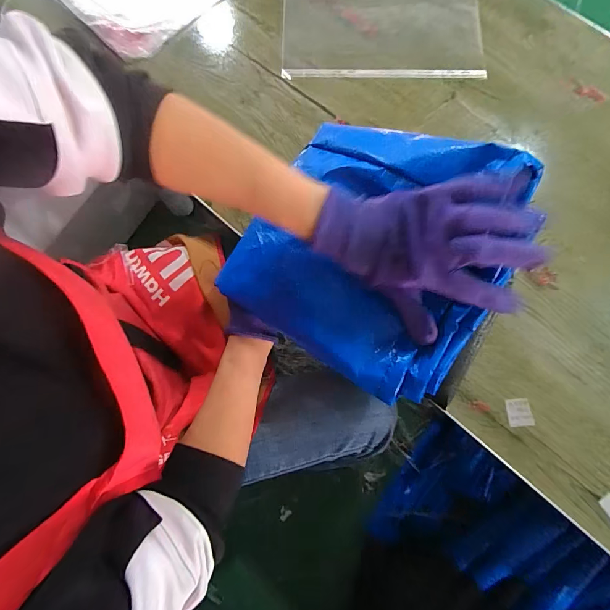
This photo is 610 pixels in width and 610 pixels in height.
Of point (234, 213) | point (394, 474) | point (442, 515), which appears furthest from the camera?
point (394, 474)

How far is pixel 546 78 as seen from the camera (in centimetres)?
50.6

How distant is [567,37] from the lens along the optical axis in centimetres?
51.4

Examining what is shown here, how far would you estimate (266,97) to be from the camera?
1.648 ft

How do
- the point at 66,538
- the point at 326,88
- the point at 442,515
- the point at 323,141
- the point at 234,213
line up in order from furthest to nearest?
the point at 442,515
the point at 326,88
the point at 234,213
the point at 323,141
the point at 66,538

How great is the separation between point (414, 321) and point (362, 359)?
0.060 meters

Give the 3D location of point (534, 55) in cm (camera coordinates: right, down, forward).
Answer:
(34.1, -37.1, 51.6)

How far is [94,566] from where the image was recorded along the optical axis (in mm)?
200

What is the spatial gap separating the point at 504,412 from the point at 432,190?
0.923 feet

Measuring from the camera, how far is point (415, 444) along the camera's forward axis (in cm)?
80.0

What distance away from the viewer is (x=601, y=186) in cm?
46.5

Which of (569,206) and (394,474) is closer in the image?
(569,206)

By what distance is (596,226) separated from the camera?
452 mm

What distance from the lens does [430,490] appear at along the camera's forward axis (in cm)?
72.9

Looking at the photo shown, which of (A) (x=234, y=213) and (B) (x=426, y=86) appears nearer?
(A) (x=234, y=213)

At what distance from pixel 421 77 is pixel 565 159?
9.07 inches

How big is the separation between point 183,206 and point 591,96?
2.808 ft

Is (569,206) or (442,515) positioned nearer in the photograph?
(569,206)

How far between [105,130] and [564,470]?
552mm

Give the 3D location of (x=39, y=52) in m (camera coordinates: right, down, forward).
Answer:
(-0.170, -0.162, 0.222)

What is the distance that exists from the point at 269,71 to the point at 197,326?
1.264 ft

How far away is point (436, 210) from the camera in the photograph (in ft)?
0.891

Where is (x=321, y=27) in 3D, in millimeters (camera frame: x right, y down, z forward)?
(26, -419, 525)
